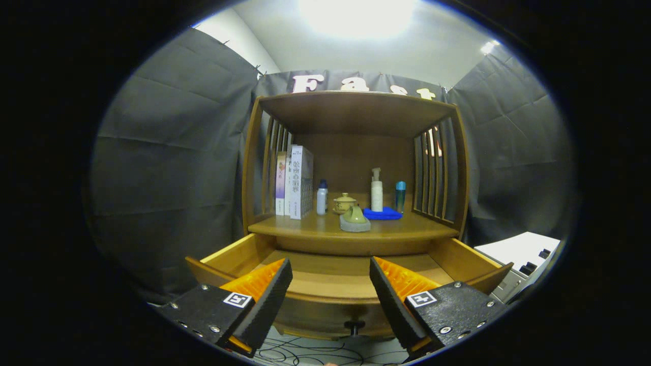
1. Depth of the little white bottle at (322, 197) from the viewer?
0.554 m
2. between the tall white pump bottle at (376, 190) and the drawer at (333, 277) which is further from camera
the tall white pump bottle
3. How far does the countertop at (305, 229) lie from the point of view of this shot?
0.397 m
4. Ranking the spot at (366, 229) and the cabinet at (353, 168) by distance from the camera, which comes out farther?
the cabinet at (353, 168)
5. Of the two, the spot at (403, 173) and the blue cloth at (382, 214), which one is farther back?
the spot at (403, 173)
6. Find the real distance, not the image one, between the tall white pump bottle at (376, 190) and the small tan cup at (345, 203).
0.130 m
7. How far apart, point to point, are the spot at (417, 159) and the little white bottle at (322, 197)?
0.433 m
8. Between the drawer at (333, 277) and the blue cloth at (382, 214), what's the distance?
0.273 m
